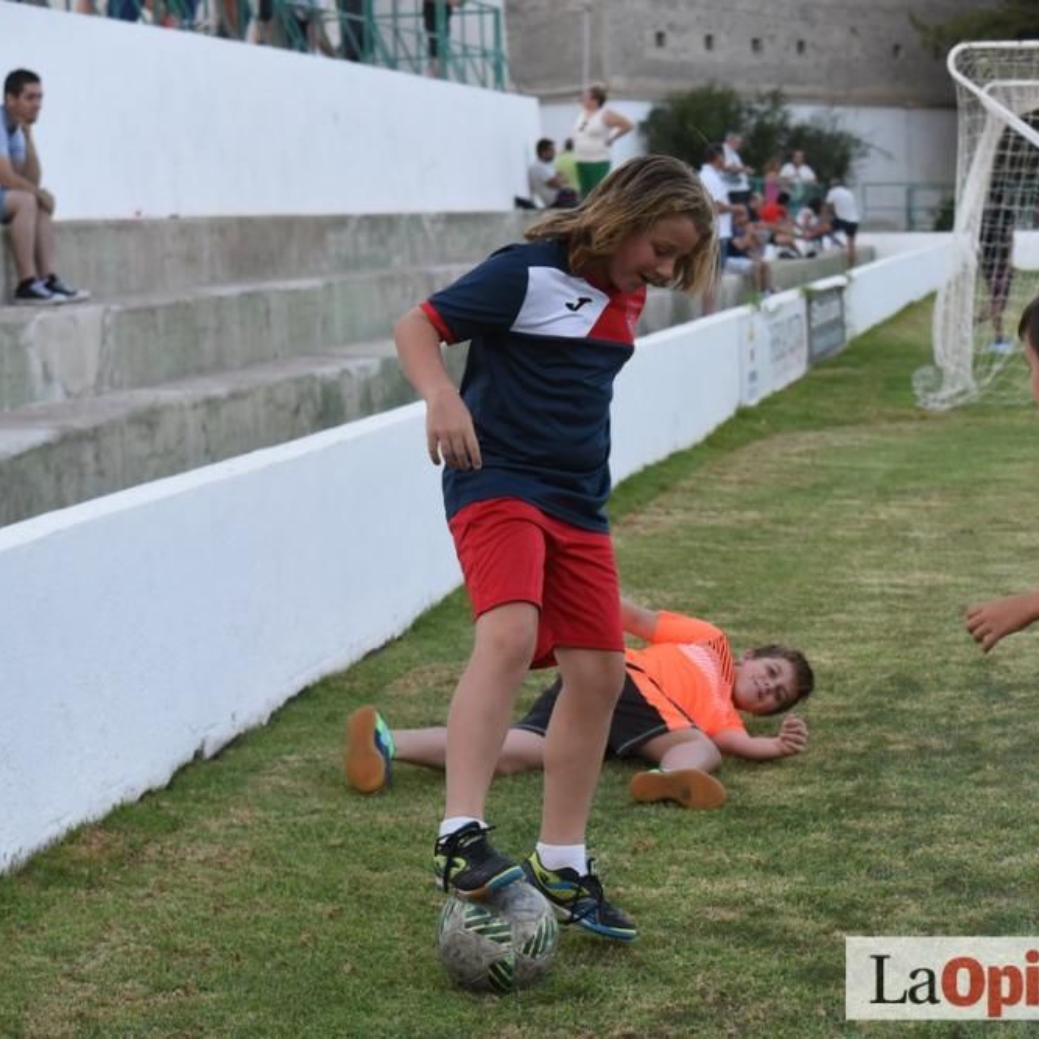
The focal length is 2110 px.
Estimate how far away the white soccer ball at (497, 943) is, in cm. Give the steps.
Edges: (436, 935), (559, 935)
True size ≈ 25.3 cm
Apparent size = 559 − 436 = 123 px
Depth = focal length × true size ÷ apparent size = 2110 × 25.3 ÷ 123 = 434.0 cm
